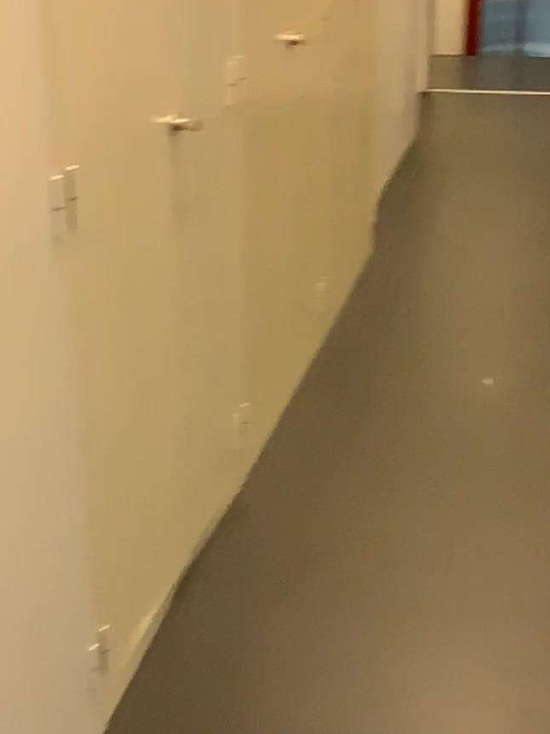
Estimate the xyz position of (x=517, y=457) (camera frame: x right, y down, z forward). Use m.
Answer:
(0.61, 0.23, 3.39)

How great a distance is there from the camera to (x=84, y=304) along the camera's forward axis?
2.15m

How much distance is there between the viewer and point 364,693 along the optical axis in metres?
2.47

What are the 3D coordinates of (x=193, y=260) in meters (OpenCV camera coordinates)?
(-0.16, -0.21, 2.77)

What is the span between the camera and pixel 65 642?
218 cm

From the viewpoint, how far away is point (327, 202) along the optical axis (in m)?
4.21

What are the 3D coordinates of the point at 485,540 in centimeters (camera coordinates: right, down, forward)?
(47, 39, 299)

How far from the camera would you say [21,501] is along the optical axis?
1952 mm

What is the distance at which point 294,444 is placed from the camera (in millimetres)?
3464

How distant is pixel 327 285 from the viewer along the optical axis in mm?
4281

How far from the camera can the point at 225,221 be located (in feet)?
9.80

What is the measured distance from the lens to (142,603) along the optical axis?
261 cm
